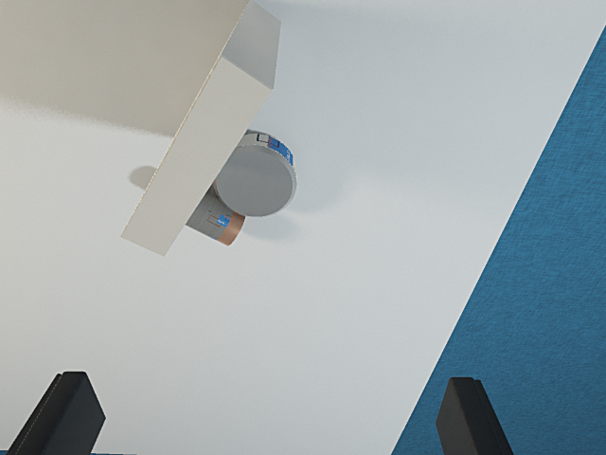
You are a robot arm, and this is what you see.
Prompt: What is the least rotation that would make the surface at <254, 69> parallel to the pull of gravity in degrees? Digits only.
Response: 0

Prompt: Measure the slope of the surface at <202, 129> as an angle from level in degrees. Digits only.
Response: 0

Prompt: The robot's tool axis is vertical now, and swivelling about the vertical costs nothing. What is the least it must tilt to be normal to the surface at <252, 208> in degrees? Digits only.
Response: 0

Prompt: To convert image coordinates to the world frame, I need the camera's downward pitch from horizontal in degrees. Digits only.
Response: 53

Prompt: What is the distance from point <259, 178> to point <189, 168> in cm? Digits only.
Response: 17

